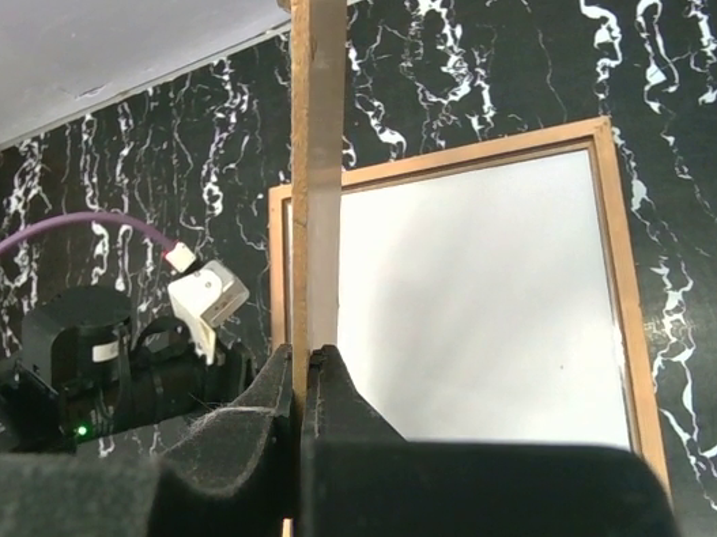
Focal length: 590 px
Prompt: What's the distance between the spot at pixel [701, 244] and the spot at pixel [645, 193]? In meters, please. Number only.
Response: 0.061

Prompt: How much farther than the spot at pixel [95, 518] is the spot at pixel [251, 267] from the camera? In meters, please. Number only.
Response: 0.611

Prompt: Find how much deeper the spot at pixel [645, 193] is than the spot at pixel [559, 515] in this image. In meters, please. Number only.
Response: 0.484

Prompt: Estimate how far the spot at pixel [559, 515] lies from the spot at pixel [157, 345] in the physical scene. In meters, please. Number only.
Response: 0.476

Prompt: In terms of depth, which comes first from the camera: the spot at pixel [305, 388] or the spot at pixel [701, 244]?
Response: spot at pixel [305, 388]

